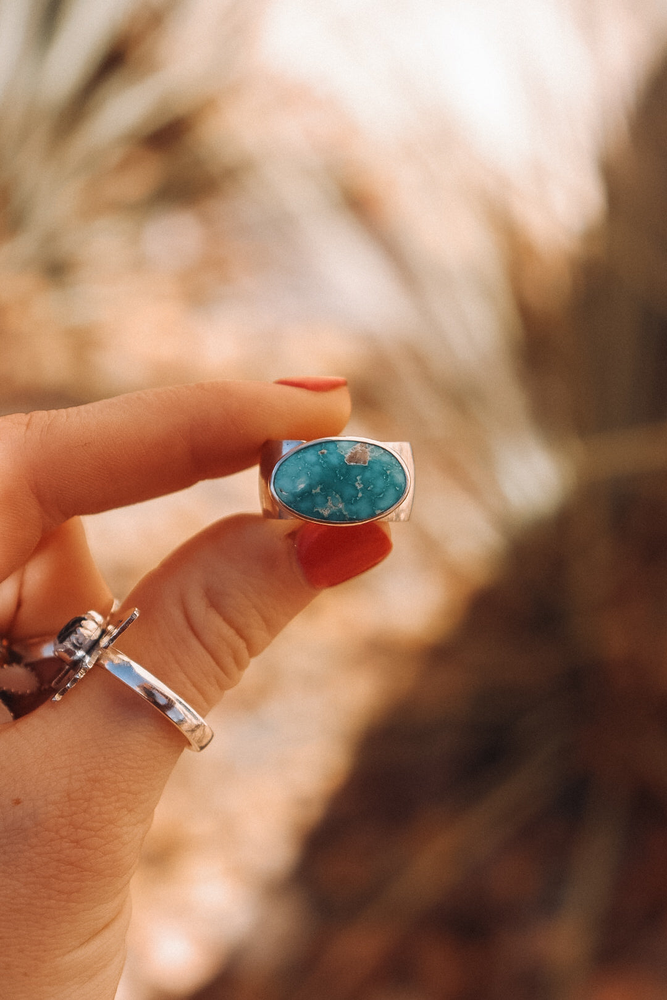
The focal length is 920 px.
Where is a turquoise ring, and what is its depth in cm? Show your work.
Location: (336, 479)
Edge pixels: (260, 479), (412, 481)
Apparent size = sqrt((412 - 260)^2 + (481 - 479)^2) = 152 px
Physical size ≈ 2.3 cm
Depth = focal length * physical size / apparent size = 920 * 2.3 / 152 = 13.9 cm
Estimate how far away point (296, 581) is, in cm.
14.1
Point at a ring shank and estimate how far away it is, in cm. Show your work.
Location: (158, 697)
Edge pixels: (104, 650), (210, 741)
Apparent size = sqrt((210 - 104)^2 + (741 - 650)^2) = 140 px
Physical size ≈ 1.9 cm
Depth = focal length * physical size / apparent size = 920 * 1.9 / 140 = 12.5 cm
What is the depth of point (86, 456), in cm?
14.2
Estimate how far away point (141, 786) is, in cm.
13.2
